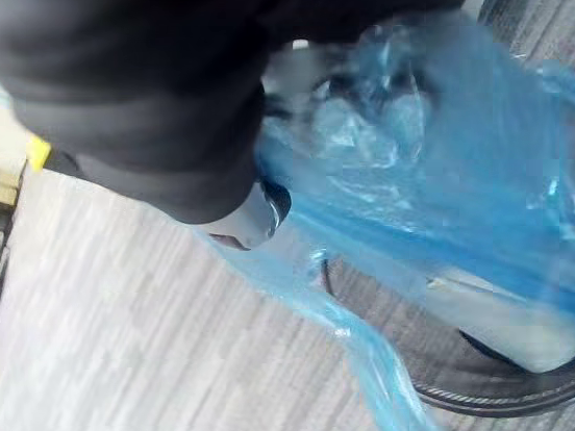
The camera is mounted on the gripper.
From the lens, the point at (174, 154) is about 3.0 in away.
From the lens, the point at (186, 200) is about 3.4 in away.
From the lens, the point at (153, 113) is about 3.4 in away.
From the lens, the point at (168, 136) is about 3.4 in away.
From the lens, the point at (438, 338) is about 16.7 in away.
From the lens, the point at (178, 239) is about 46.0 in away.
